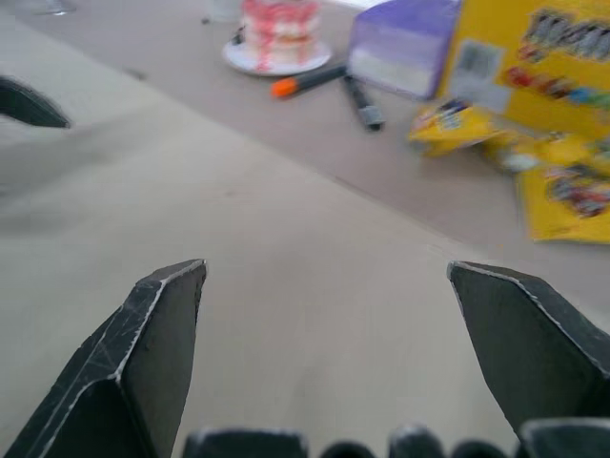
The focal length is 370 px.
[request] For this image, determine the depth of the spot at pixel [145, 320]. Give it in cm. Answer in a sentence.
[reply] Measured from the camera, the spot at pixel [145, 320] is 6.6 centimeters away.
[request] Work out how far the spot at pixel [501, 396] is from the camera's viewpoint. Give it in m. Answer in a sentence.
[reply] The distance between the lens and the spot at pixel [501, 396] is 0.079 meters.
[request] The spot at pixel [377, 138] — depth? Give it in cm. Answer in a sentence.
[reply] Relative to the camera, the spot at pixel [377, 138] sits at a depth of 33.4 centimeters.
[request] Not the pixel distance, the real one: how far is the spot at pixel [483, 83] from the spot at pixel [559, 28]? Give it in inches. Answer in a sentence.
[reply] Taking depth into account, the spot at pixel [483, 83] and the spot at pixel [559, 28] are 2.7 inches apart.
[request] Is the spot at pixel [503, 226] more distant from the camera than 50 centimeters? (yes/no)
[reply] no
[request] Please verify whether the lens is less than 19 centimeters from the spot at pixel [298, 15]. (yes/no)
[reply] no
